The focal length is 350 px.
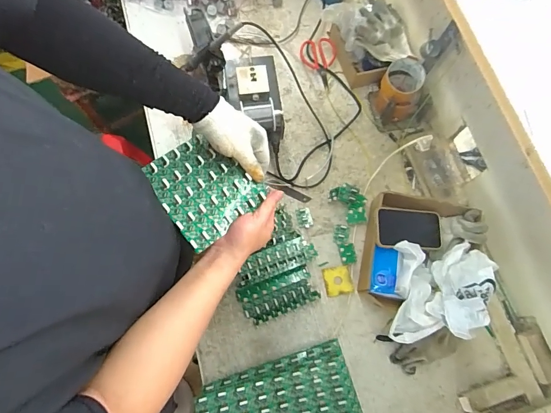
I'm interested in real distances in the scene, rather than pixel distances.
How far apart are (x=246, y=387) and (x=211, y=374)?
116 millimetres

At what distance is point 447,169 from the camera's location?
0.740 meters

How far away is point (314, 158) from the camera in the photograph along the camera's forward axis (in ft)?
2.522

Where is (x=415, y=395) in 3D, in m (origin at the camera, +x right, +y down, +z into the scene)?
(0.258, 0.349, 0.643)

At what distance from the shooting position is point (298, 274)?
68.8 cm

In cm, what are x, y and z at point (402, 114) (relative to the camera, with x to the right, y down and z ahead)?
(28.5, -20.6, 77.9)

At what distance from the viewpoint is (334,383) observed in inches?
22.00

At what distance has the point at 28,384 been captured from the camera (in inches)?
9.22

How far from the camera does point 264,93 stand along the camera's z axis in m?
0.708

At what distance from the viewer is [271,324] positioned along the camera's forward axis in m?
0.674

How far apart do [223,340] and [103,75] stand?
19.30 inches

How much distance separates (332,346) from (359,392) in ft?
0.363

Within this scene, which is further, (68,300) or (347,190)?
(347,190)

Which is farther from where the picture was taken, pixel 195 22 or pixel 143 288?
pixel 195 22

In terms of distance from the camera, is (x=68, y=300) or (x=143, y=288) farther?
(x=143, y=288)

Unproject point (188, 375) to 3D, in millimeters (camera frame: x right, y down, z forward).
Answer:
(-225, 438, 901)

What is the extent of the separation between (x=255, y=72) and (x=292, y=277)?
0.427m

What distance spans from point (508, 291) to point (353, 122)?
473 mm

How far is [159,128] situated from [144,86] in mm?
358

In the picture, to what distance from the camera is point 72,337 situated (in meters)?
0.282

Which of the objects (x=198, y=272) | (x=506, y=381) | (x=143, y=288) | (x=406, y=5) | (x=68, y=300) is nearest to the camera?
(x=68, y=300)

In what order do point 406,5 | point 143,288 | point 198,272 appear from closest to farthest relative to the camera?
1. point 143,288
2. point 198,272
3. point 406,5

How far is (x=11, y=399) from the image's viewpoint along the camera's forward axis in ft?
0.722
